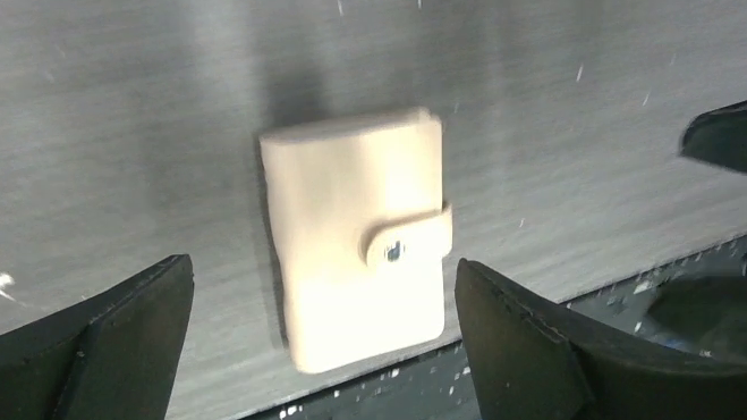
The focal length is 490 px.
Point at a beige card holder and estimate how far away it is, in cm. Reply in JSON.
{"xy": [359, 212], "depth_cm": 19.9}
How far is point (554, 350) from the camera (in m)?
0.085
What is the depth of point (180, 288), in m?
0.141
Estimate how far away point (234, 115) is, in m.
0.191
